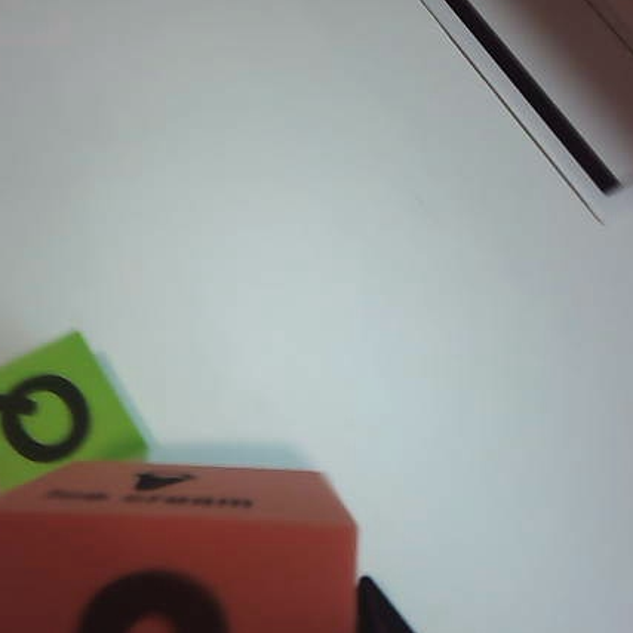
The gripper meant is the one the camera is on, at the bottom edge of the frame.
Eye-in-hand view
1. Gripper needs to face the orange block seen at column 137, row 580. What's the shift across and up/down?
0.5 cm left, 1.0 cm up
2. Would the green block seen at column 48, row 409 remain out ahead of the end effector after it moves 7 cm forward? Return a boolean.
True
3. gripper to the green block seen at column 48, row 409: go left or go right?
Left
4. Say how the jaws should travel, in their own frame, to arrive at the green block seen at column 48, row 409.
6.2 cm left, 6.2 cm down, 12.4 cm forward
